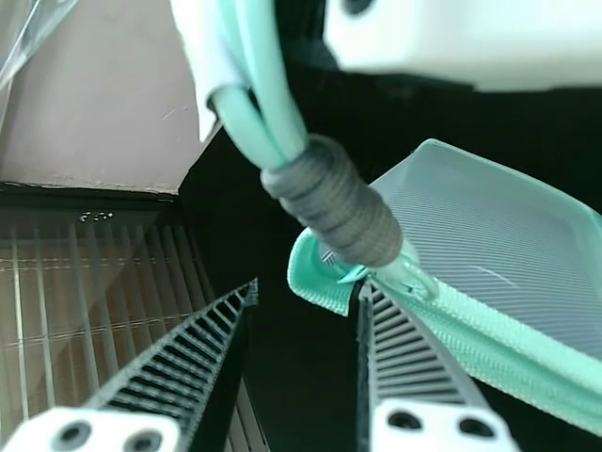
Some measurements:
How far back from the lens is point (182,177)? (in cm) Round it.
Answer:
62 cm
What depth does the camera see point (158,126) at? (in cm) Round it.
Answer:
54 cm
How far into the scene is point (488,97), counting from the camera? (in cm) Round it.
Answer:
32 cm
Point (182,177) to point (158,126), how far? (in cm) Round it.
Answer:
10 cm
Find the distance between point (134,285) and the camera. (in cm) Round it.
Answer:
51 cm
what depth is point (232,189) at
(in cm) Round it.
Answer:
51 cm
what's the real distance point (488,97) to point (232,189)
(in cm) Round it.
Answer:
30 cm
